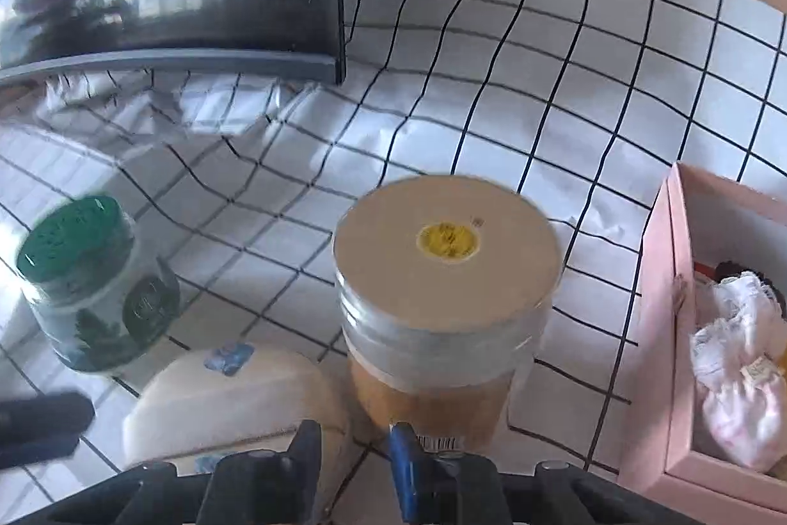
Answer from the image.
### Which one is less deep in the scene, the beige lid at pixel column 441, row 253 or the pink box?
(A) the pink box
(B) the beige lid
B

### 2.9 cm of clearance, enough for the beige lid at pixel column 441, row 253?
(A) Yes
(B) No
B

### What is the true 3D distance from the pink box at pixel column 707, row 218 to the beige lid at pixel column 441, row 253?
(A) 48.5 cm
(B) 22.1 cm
B

